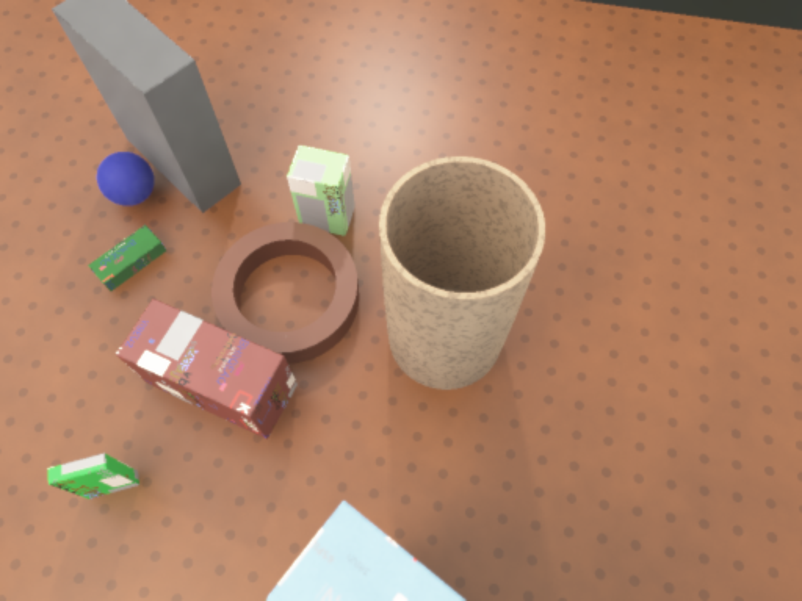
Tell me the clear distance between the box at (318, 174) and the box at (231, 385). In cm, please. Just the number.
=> 11.9
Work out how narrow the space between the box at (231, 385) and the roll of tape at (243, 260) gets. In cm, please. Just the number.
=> 0.5
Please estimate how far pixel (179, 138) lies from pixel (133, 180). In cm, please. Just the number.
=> 7.5
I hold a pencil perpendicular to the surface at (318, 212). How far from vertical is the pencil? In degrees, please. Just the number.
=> 90
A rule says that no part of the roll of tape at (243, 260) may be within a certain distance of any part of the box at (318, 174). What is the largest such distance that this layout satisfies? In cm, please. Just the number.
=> 0.9
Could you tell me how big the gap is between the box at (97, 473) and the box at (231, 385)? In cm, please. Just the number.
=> 5.6
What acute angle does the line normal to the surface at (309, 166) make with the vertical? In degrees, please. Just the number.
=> 0
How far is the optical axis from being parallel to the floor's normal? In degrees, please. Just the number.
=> 25
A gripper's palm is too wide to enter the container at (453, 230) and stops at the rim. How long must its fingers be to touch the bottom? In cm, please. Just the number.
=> 15.6
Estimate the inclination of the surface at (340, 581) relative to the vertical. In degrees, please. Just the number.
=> 90
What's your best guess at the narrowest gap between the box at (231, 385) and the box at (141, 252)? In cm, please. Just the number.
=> 6.4
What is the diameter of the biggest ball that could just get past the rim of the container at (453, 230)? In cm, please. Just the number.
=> 8.2
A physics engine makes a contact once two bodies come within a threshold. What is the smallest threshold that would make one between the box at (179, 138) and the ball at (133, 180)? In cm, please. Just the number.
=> 0.6
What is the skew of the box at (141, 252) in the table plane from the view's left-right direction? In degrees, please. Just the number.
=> 44
